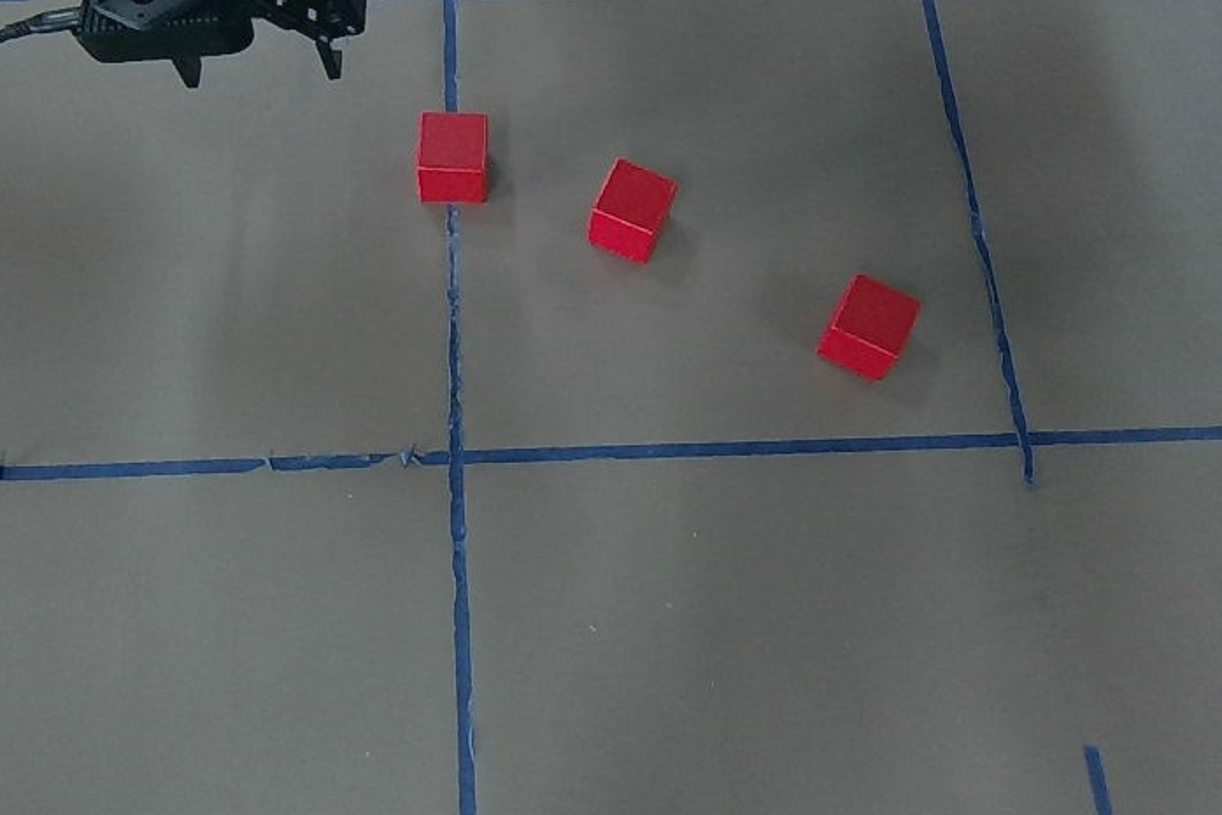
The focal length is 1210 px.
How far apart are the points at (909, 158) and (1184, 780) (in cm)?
47.4
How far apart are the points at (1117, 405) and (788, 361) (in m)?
0.240
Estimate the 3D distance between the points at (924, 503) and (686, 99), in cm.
36.1
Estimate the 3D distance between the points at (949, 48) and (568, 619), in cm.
56.7
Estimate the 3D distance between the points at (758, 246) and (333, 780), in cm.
47.8
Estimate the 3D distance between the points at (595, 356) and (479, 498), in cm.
13.4
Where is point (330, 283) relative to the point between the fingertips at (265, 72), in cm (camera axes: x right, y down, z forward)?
2.2, 13.1, 11.4
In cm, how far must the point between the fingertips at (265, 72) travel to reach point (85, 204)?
22.4
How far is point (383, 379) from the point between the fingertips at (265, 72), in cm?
22.6
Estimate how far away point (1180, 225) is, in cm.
93.5
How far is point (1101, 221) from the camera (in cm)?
93.0
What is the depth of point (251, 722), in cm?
75.8
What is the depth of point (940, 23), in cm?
100.9
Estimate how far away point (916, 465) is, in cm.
84.5
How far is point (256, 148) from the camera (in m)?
0.929
